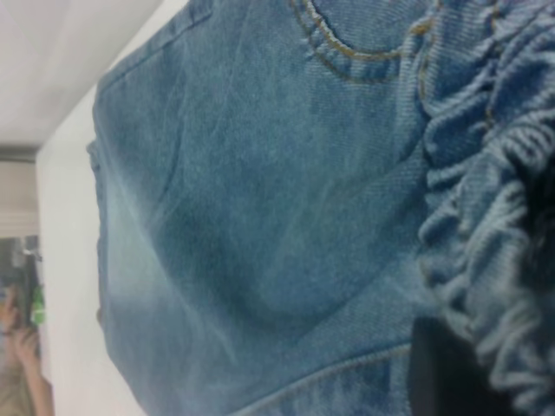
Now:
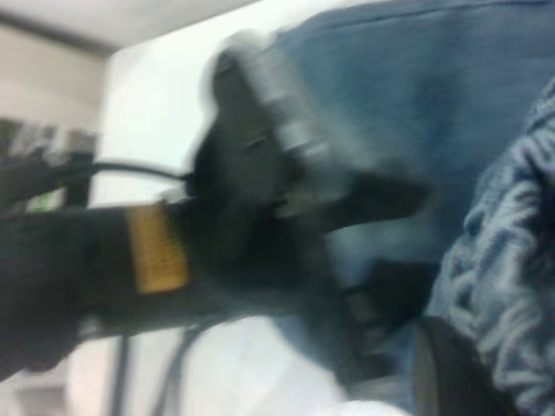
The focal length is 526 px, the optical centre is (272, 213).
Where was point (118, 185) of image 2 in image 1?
[60, 280]
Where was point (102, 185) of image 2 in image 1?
[52, 283]
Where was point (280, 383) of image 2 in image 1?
out of view
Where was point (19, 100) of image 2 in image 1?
out of view
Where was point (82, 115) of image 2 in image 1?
[33, 219]
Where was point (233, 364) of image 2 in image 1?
out of view
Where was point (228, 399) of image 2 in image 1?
out of view
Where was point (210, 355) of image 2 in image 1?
out of view
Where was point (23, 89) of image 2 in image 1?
out of view
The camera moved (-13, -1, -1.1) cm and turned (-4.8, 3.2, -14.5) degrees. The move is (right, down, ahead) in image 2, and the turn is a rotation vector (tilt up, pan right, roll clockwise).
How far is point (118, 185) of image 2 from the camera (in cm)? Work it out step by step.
Same point in image 1: (60, 280)
Lens distortion: small
With the camera's turn undone = (60, 280) rotated by (4.8, -3.2, 14.5) degrees = (21, 177)
Parallax in x = 21 - 118 = -97 px
Pixels from centre = 21 - 272 = -251 px
Depth = (focal length * move right - pixels from centre * move ahead) / parallax = (526 * (-13) - (-251) * (-1.1)) / (-97) = (-6838 - 276.1) / (-97) = -7114.1 / (-97) = 73.3 cm
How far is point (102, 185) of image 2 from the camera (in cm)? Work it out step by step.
Same point in image 1: (52, 283)
Lens distortion: small
With the camera's turn undone = (52, 283) rotated by (4.8, -3.2, 14.5) degrees = (12, 178)
Parallax in x = 12 - 102 = -90 px
Pixels from centre = 12 - 272 = -260 px
Depth = (focal length * move right - pixels from centre * move ahead) / parallax = (526 * (-13) - (-260) * (-1.1)) / (-90) = (-6838 - 286) / (-90) = -7124 / (-90) = 79.2 cm
